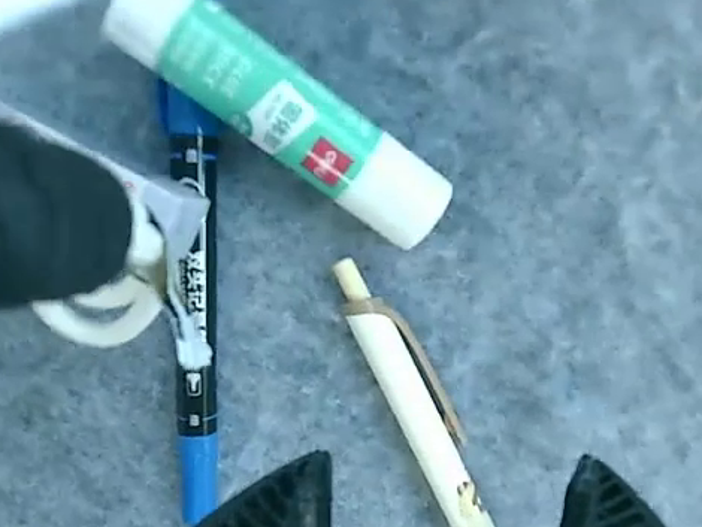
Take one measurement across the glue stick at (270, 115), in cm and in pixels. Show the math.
Actual span ≈ 1.8 cm
Edge pixels: (252, 141), (302, 70)
Apparent span = √((302 - 252)² + (141 - 70)²) = 87 px
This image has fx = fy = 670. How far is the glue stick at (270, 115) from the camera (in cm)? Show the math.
Distance from the camera = focal length · actual span / apparent span = 670 · 1.8 / 87 = 13.9 cm
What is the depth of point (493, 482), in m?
0.186
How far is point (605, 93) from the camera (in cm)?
16.9
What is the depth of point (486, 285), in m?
0.176
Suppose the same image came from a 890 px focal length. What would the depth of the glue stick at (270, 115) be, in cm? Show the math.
Distance from the camera = focal length · actual span / apparent span = 890 · 1.8 / 87 = 18.4 cm
